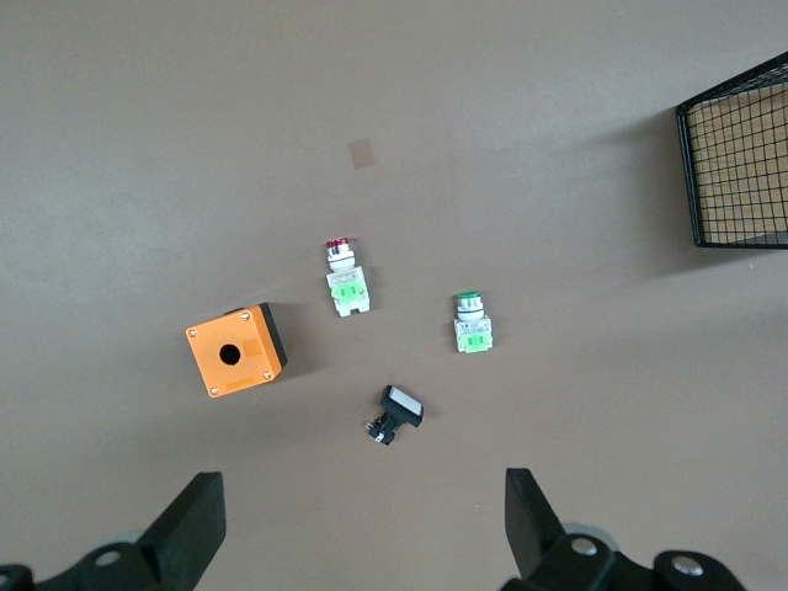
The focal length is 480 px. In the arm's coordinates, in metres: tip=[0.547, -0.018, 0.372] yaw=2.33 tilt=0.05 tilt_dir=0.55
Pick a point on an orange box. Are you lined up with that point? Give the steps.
Orange box: at (237, 347)
Spot straight below the gripper: (392, 308)
Gap right in the image ≈ -0.157 m
Gap up in the image ≈ -0.027 m
Image right, in the arm's axes = (cos(yaw), sin(yaw)) = (cos(2.33), sin(2.33)) = (-0.688, 0.725)
Image up, in the arm's axes = (-sin(yaw), cos(yaw)) = (-0.725, -0.688)
Move = gap right * image right + gap up * image up = -0.157 * (-0.688, 0.725) + (-0.027) * (-0.725, -0.688) = (0.128, -0.095) m
Target = tip + move = (0.547, -0.018) + (0.128, -0.095) = (0.675, -0.113) m
Length of the move = sqrt(0.128^2 + (-0.095)^2) = 0.159 m
Lined up (within 0.02 m)? 0.159 >= 0.02, so no
